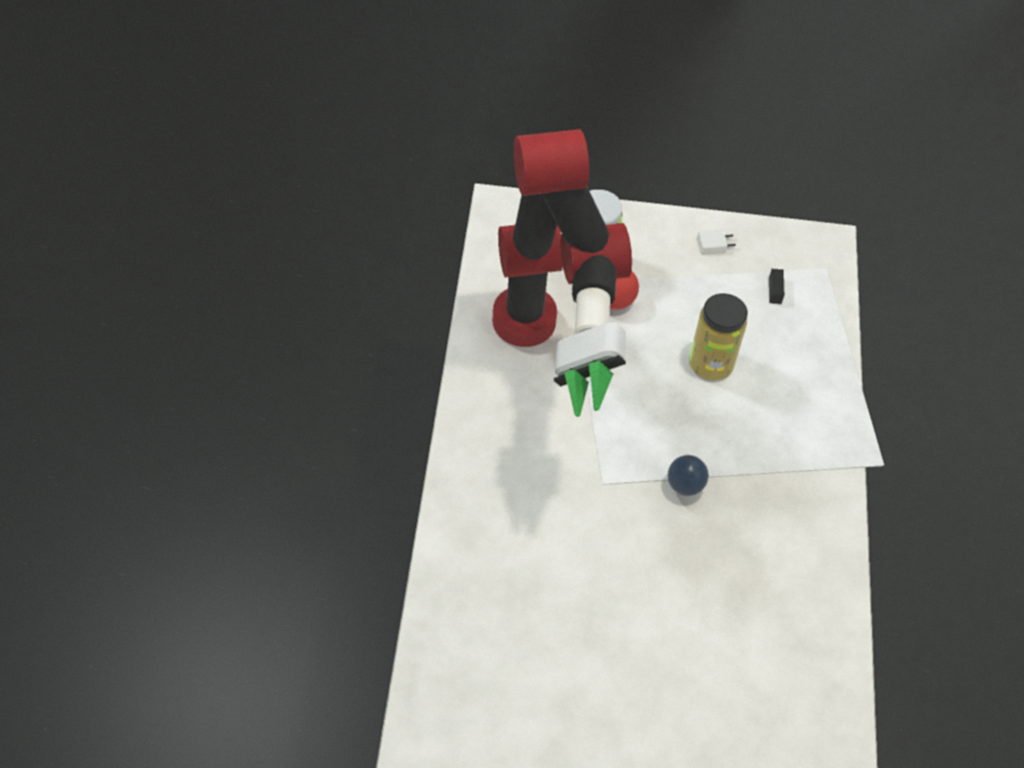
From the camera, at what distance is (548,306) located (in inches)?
82.05

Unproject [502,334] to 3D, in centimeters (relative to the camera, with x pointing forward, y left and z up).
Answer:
(207.5, 1.4, 7.3)

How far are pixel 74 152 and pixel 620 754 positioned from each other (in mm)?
2035

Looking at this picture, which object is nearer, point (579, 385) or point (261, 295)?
point (579, 385)

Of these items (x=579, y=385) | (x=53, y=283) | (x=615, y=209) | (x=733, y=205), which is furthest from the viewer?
(x=733, y=205)

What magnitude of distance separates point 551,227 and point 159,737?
1167 mm

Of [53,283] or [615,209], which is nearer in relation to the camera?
[615,209]

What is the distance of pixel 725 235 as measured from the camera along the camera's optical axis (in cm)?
220.9

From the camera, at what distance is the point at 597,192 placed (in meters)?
2.079

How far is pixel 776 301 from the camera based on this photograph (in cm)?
214.1

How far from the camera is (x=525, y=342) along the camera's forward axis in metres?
2.069

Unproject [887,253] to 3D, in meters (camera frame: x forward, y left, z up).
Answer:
(3.074, -0.820, 0.285)

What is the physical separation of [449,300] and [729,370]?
1019 millimetres

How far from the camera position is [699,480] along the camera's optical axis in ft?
6.261

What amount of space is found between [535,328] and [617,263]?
0.903ft

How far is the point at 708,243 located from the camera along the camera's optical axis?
7.184ft

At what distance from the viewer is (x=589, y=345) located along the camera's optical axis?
173.8 cm
